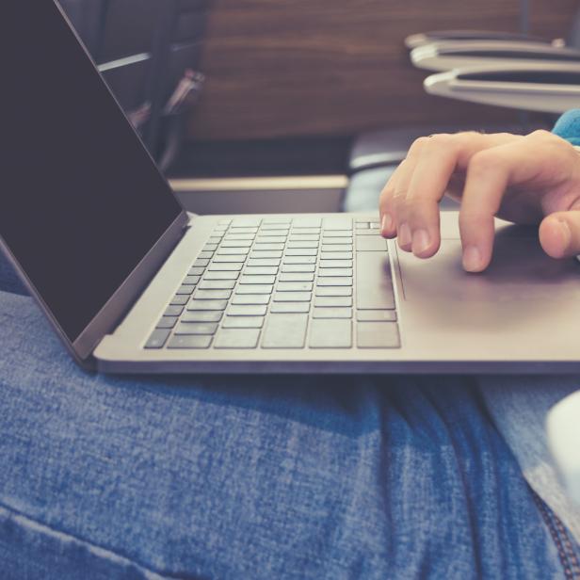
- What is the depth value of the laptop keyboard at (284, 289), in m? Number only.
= 0.465
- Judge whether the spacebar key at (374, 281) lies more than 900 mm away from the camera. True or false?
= false
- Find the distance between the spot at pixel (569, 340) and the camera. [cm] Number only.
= 39.0
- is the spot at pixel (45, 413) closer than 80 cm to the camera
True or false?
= true
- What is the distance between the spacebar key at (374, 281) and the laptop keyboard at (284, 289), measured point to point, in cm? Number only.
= 4.5
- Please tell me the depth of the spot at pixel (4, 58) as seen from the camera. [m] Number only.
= 0.451
